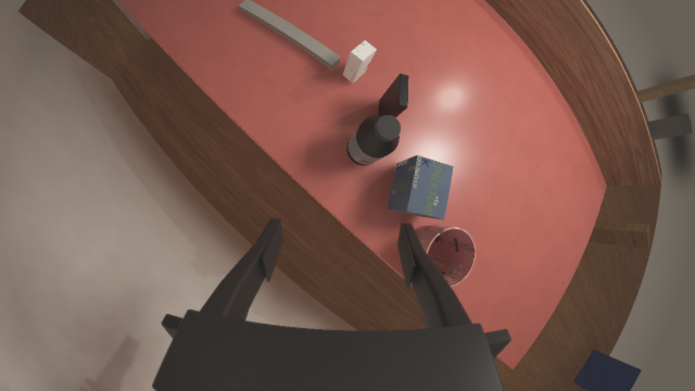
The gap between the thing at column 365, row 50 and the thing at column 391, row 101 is 5.4 cm.
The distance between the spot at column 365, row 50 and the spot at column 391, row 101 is 9.1 cm.
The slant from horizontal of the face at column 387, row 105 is 90 deg.
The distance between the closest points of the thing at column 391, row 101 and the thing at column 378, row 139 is 1.8 cm.
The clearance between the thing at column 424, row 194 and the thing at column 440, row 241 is 1.2 cm.
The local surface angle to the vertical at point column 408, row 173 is 1 deg.
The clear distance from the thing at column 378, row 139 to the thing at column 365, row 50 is 9.2 cm.
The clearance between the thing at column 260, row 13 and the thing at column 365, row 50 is 2.2 cm.
